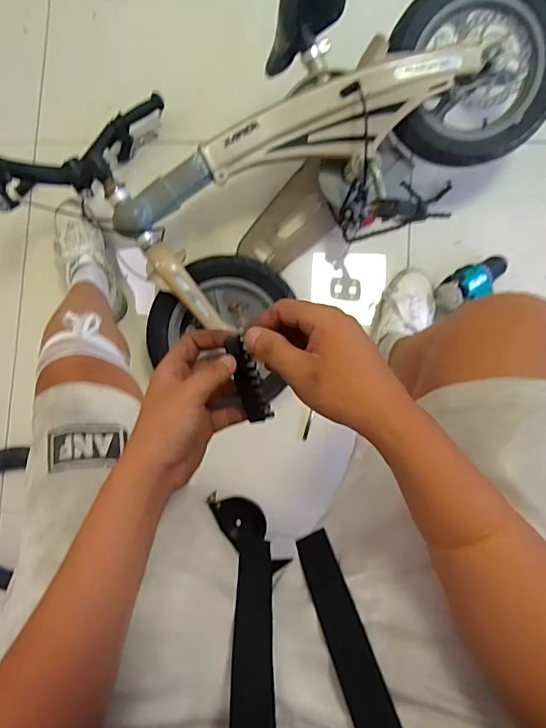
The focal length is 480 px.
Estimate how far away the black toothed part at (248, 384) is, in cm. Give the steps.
Opposite edges: (231, 336), (261, 422)
Physical size ~ 7.9 cm
Size in the image = sqrt((261 - 231)**2 + (422 - 336)**2) = 91 px
Depth = focal length * physical size / size in the image = 480 * 7.9 / 91 = 41.7 cm
